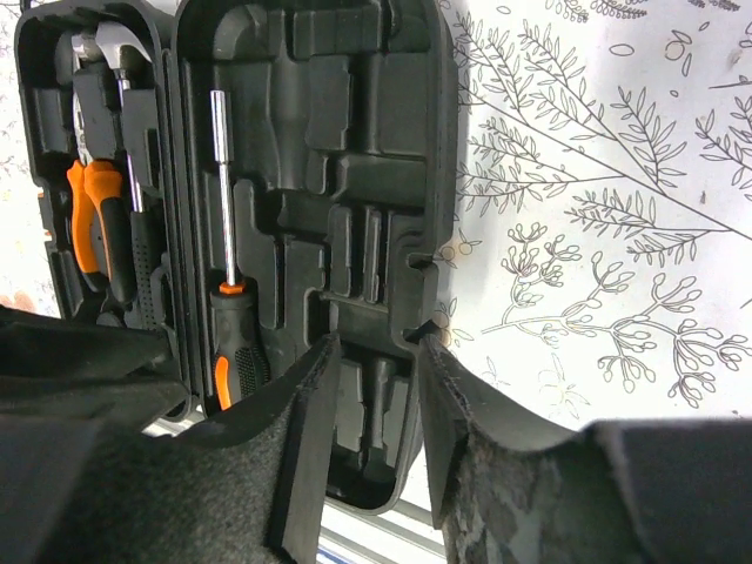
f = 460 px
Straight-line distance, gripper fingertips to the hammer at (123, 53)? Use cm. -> Approximately 22.6 cm.
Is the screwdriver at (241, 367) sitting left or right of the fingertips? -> Confirmed: left.
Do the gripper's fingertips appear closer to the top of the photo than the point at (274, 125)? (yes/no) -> No.
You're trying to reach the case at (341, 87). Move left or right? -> Easy: left.
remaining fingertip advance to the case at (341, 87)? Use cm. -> 11.3 cm more.
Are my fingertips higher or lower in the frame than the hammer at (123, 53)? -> The fingertips are lower in the frame.
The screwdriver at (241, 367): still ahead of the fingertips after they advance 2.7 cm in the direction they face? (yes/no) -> yes
